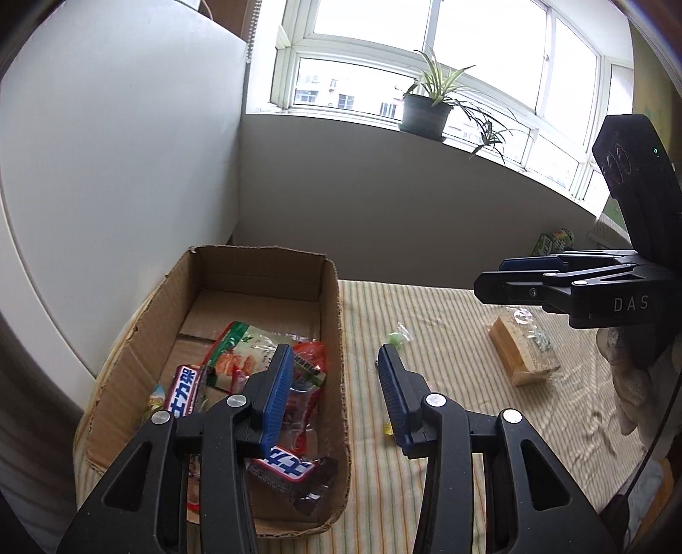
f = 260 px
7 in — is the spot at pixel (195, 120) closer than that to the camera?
No
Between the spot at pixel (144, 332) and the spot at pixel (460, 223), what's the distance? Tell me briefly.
Around 33.7 in.
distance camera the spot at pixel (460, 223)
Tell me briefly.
Depth: 30.5 in.
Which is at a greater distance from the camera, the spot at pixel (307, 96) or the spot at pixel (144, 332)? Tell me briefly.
The spot at pixel (307, 96), by depth.
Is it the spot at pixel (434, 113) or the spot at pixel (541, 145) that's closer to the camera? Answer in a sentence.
The spot at pixel (434, 113) is closest.
